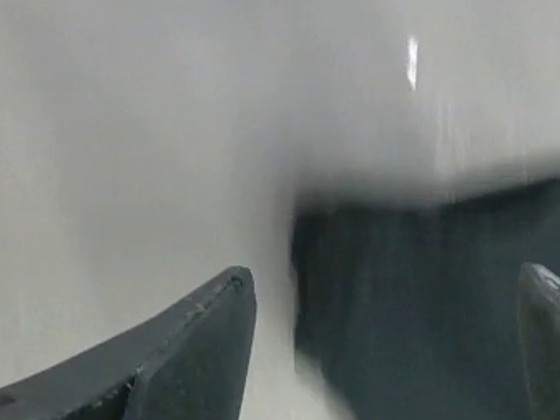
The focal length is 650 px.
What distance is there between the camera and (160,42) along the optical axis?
0.658ft

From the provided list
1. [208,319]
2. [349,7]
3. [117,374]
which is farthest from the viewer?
[349,7]

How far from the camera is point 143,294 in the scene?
8.34 inches

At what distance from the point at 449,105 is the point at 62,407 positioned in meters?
0.17

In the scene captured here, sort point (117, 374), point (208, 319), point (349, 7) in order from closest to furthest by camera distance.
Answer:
point (117, 374)
point (208, 319)
point (349, 7)

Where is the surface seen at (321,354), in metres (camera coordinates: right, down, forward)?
(0.014, 0.049, 0.221)

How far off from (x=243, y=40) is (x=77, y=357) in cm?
12.9

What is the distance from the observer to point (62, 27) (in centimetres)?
19.6

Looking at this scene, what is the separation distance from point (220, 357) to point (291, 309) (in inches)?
3.72

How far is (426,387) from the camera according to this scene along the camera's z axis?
226 millimetres

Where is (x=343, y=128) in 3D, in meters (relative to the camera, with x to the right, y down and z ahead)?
(0.021, -0.027, 0.212)

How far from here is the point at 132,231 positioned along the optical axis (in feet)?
0.68

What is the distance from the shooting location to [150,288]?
0.695 ft

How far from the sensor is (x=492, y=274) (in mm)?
223

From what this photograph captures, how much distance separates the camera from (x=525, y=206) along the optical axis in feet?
0.73

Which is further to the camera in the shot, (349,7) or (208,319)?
(349,7)

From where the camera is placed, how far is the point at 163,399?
96 millimetres

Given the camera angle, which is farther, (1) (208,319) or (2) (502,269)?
(2) (502,269)

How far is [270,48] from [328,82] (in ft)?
0.07

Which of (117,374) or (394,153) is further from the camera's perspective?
(394,153)

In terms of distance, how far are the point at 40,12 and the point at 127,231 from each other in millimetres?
68

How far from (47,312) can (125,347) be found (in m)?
0.12

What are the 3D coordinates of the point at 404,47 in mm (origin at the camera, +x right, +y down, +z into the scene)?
(41, -54, 210)
